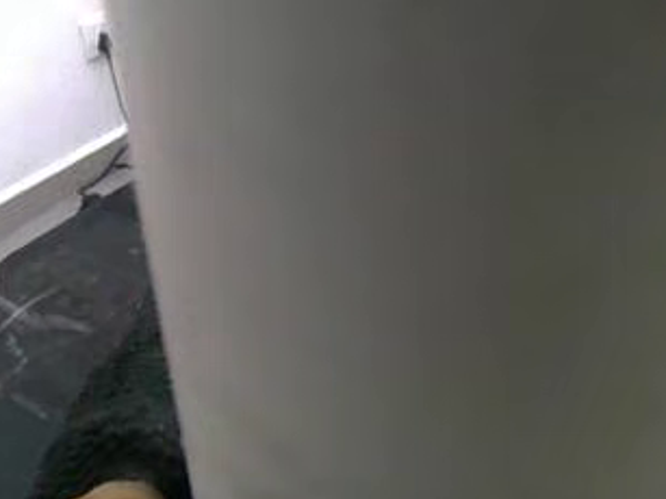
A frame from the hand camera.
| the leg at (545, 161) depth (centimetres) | 4.8 |
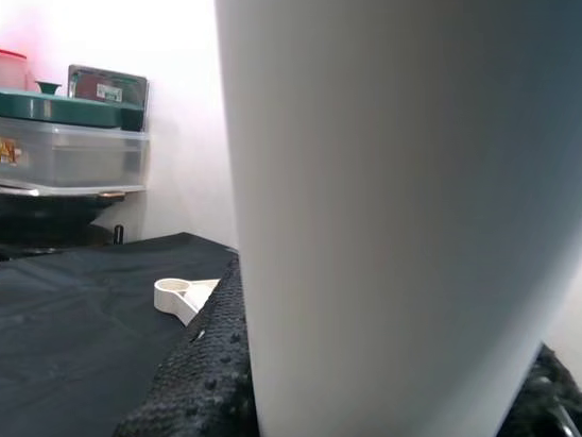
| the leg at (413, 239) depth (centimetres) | 5.3 |
